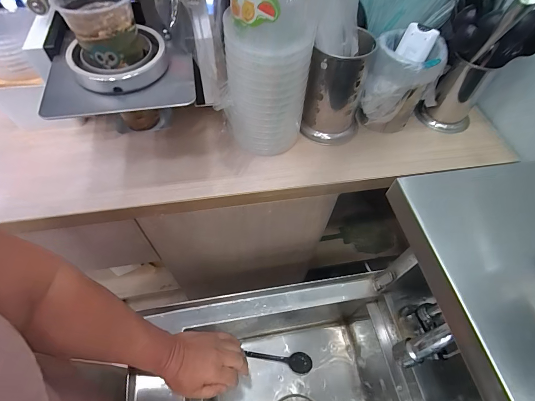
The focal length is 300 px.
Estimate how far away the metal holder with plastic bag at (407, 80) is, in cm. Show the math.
Edge pixels: (405, 29), (375, 131)
True span ~ 19.7 cm
Span in the image = sqrt((405 - 375)**2 + (131 - 29)**2) = 106 px
Depth = focal length * true span / span in the image = 300 * 19.7 / 106 = 55.8 cm
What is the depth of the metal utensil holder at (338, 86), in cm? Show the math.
Edge pixels: (358, 27), (329, 145)
True span ~ 20.7 cm
Span in the image = sqrt((358 - 329)**2 + (145 - 27)**2) = 122 px
Depth = focal length * true span / span in the image = 300 * 20.7 / 122 = 50.9 cm
